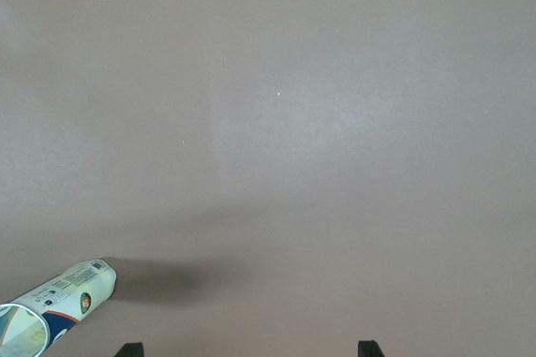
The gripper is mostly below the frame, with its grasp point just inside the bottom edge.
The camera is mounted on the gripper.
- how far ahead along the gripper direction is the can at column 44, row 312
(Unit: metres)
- Approx. 0.25 m.
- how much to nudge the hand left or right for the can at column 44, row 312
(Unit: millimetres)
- 257 mm to the left.
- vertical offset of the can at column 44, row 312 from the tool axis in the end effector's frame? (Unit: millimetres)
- 82 mm down.
